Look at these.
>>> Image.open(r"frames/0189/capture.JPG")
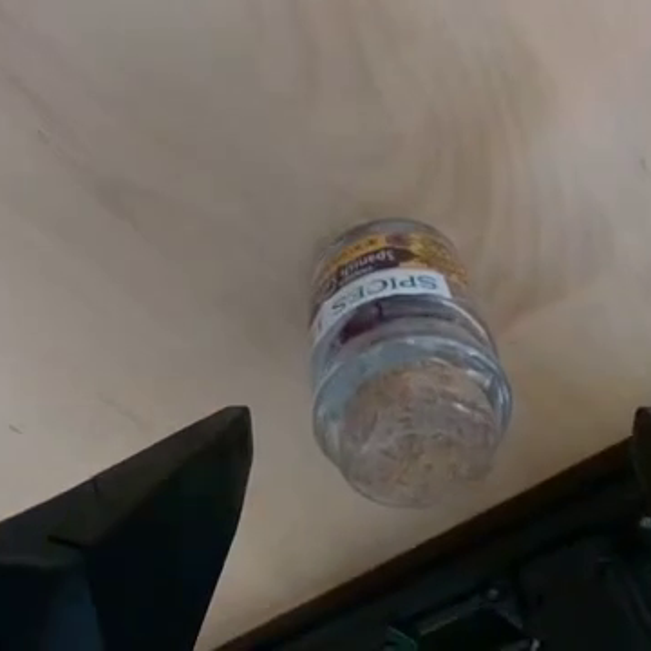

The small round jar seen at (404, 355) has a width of four centimetres.
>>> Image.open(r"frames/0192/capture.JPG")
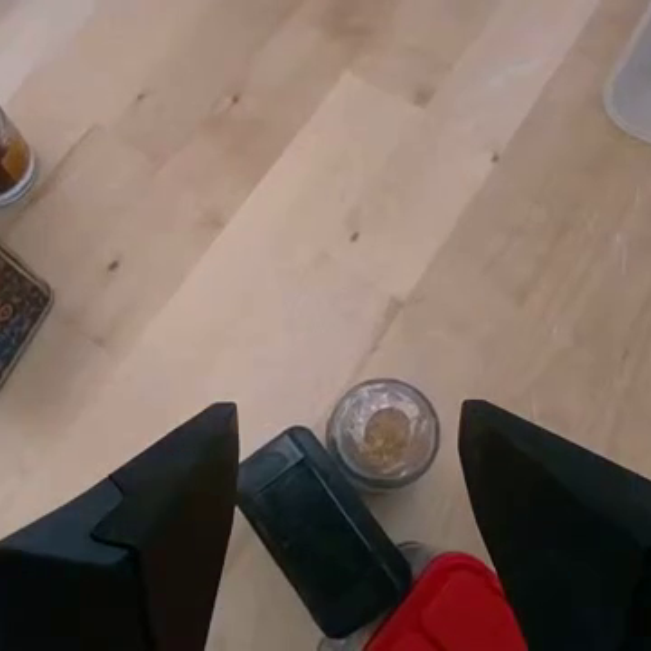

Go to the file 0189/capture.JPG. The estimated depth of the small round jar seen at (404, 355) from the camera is ten centimetres.
